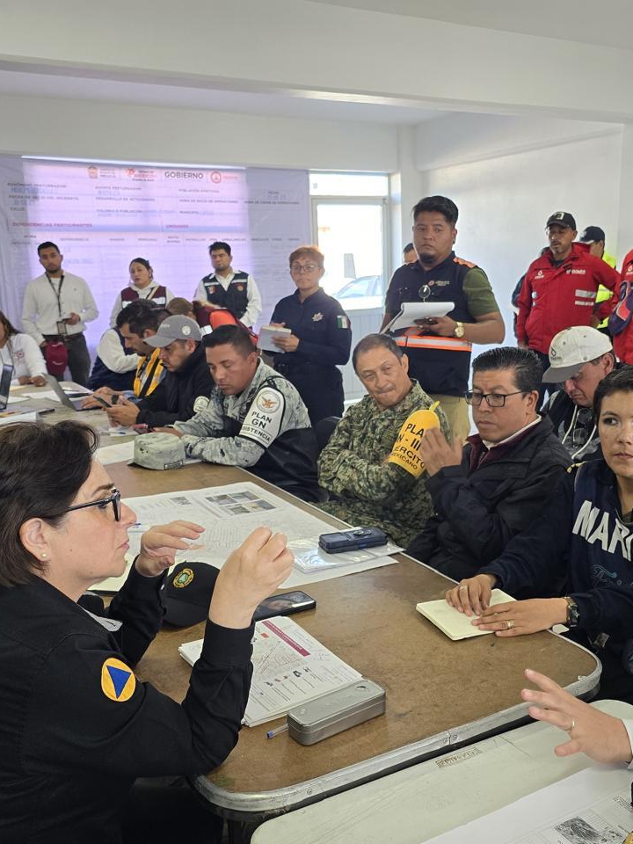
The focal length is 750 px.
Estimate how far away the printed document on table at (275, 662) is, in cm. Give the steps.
Opposite edges: (178, 647), (362, 680)
Real size ≈ 33.8 cm
Size in the image = √((362 − 178)² + (680 − 647)²) = 187 px
Depth = focal length × real size / size in the image = 750 × 33.8 / 187 = 135.6 cm
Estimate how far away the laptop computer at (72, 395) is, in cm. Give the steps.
Opposite edges: (47, 384), (97, 406)
Real size ≈ 32.5 cm
Size in the image = √((97 − 47)² + (406 − 384)²) = 55 px
Depth = focal length × real size / size in the image = 750 × 32.5 / 55 = 443.2 cm
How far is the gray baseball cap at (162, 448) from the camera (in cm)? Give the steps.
Opposite edges: (133, 451), (185, 451)
Real size ≈ 20.4 cm
Size in the image = 185 − 133 = 52 px
Depth = focal length × real size / size in the image = 750 × 20.4 / 52 = 294.2 cm
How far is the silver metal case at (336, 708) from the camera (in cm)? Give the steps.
Opposite edges: (288, 733), (385, 691)
Real size ≈ 16.8 cm
Size in the image = √((385 − 288)² + (733 − 691)²) = 106 px
Depth = focal length × real size / size in the image = 750 × 16.8 / 106 = 118.9 cm
